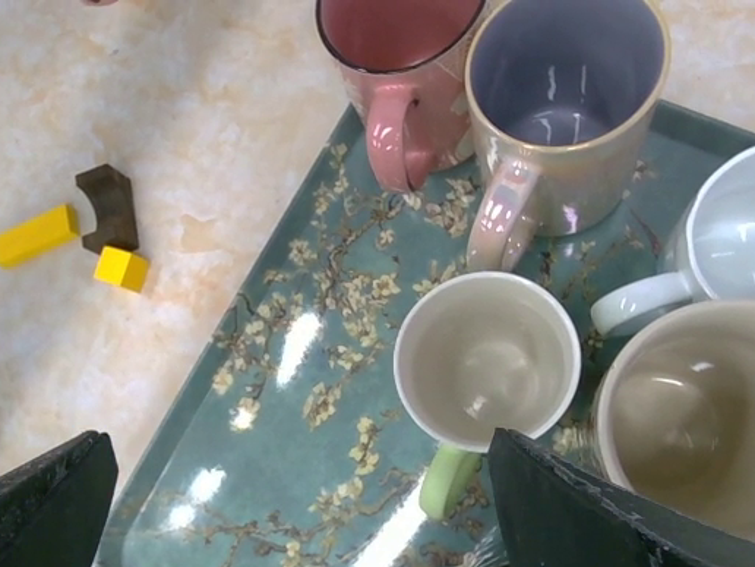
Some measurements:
Depth-wise, along the approach, the pale green handle lies in front of the fingers by 6.8 cm.
To bring the tool in line with the pale green handle, nudge it right.
The large cream mug @ (745, 418) lies to the gripper's right.
Laterally, the teal flowered tray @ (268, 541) lies away from the gripper tips by 2.8 cm to the left.
